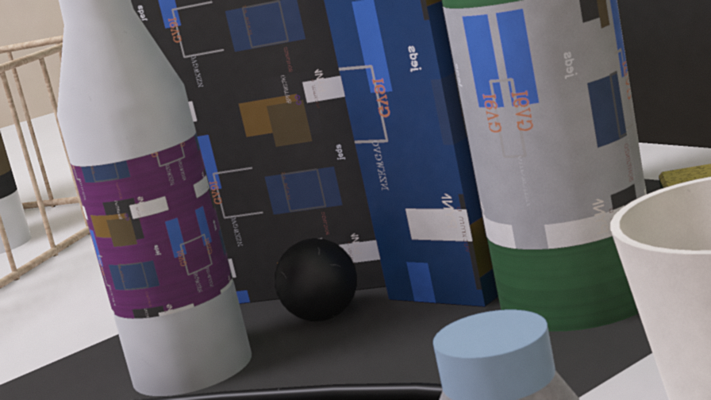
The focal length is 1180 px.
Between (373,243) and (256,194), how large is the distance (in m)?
0.07

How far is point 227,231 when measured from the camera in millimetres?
652

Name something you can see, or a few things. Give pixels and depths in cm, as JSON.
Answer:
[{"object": "ball", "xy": [315, 279], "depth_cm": 58.7}]

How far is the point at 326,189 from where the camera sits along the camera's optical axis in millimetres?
630

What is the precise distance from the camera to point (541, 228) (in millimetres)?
521

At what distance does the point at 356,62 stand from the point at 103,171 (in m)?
0.14

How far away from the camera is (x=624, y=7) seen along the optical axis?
1.07 meters

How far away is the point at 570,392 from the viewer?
309 millimetres

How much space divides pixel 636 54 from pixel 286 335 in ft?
1.95

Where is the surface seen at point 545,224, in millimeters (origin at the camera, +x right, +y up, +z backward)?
(84, -11, -519)

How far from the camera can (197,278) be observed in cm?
54.8

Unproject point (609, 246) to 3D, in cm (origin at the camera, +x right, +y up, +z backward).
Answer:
(11.2, -2.1, -52.2)

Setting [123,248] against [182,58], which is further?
[182,58]

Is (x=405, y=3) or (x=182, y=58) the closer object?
(x=405, y=3)

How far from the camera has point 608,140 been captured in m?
0.51

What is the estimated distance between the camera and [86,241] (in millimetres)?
878

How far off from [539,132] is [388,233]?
0.12 meters

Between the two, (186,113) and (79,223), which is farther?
(79,223)
